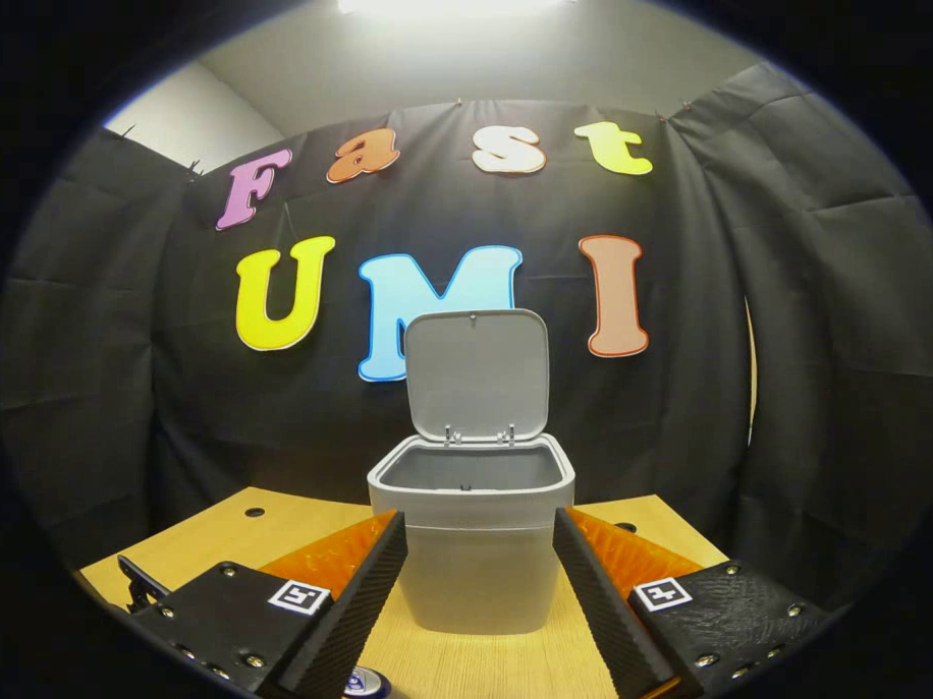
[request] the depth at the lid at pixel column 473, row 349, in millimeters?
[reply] It's about 414 millimeters away.
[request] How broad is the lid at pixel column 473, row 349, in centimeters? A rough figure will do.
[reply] Around 19 centimeters, I'd say.
